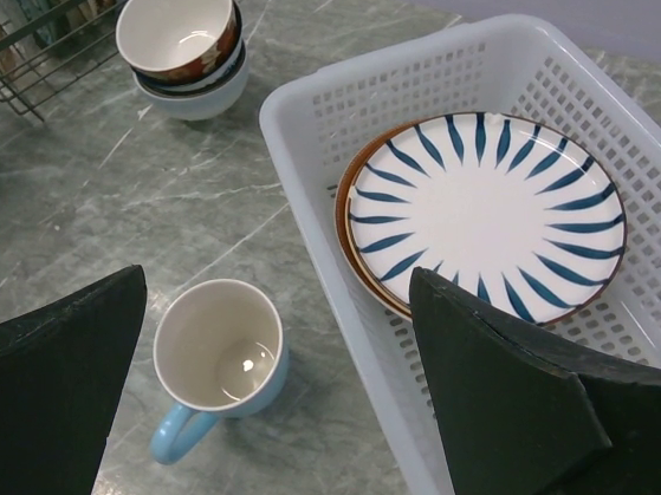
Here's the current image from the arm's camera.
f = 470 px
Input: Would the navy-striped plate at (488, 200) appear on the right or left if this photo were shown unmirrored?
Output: right
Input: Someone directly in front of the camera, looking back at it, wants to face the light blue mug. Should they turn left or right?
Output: right
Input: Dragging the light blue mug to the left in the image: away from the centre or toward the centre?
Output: away from the centre
